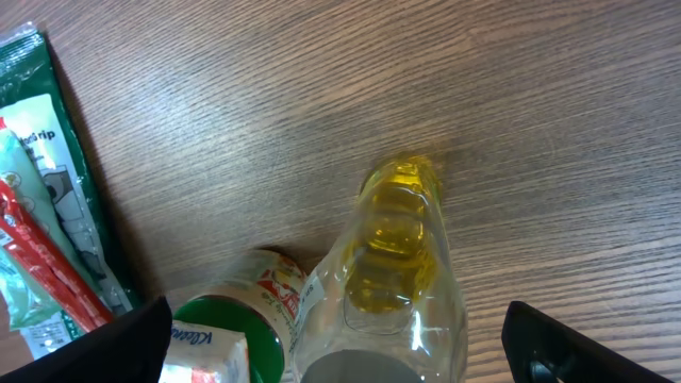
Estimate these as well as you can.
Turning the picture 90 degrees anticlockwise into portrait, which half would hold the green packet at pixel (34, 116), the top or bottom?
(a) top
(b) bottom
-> (b) bottom
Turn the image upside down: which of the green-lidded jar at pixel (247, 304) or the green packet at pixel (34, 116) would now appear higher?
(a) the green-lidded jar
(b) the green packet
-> (a) the green-lidded jar
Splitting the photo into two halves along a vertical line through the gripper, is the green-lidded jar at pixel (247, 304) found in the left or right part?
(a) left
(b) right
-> (a) left
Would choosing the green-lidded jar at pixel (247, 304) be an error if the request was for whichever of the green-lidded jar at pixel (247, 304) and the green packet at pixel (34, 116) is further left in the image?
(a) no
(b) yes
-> (b) yes
